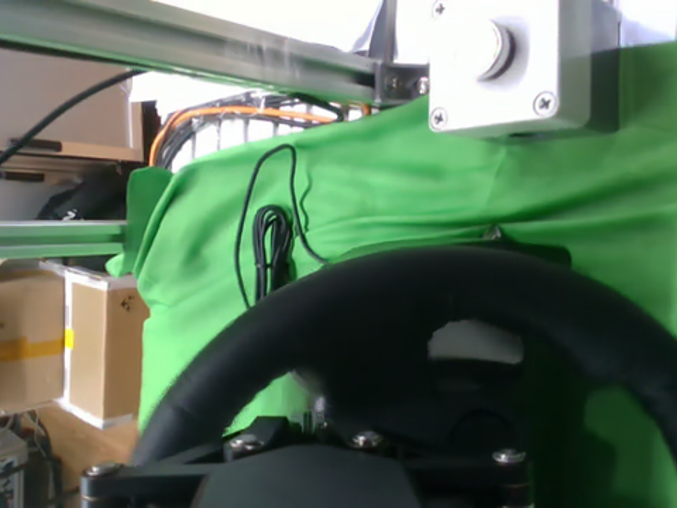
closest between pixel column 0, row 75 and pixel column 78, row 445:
pixel column 0, row 75
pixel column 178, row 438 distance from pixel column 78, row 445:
2.66 m
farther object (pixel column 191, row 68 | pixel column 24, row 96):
pixel column 24, row 96
